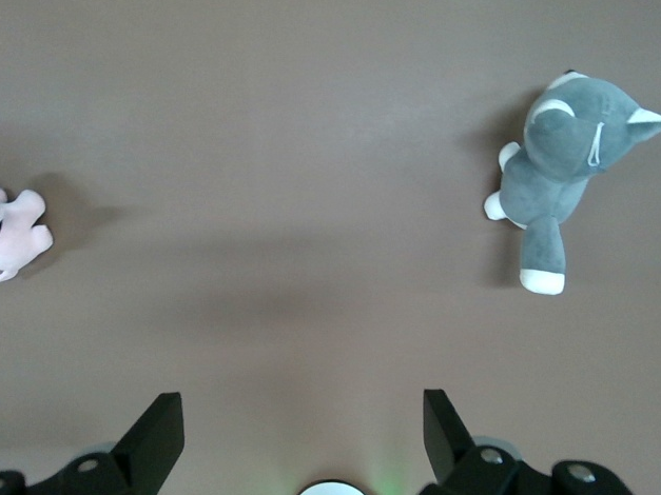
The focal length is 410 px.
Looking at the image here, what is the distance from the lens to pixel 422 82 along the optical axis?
1.879ft

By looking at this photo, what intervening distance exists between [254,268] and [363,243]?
0.563 ft

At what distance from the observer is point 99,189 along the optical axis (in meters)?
0.615

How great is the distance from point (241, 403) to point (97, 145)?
465mm

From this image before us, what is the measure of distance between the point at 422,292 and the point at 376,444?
0.913 ft

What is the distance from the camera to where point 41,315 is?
658 millimetres

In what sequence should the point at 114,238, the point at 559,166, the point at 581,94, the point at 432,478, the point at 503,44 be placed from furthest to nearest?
the point at 432,478 > the point at 114,238 > the point at 503,44 > the point at 559,166 > the point at 581,94

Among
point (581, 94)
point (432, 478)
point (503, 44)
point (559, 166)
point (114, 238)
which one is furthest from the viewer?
point (432, 478)

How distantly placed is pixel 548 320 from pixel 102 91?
756 millimetres

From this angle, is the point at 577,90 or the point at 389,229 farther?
the point at 389,229

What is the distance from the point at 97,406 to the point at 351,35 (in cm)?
71.9

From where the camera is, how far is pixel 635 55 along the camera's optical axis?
1.824 feet

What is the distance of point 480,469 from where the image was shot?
3.90 inches

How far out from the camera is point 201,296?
0.644m

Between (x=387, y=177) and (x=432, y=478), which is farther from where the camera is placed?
(x=432, y=478)

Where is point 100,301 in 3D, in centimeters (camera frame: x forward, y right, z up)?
(65.1, -36.9, -8.7)

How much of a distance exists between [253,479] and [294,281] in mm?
369

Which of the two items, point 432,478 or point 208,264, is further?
point 432,478

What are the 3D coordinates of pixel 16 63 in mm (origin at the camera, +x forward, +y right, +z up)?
(583, -452, 265)

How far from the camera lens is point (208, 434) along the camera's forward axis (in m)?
0.692

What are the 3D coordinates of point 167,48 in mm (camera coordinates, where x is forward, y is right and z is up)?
(573, -231, 282)

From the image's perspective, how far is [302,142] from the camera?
23.37 inches

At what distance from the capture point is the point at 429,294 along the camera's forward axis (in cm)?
63.3
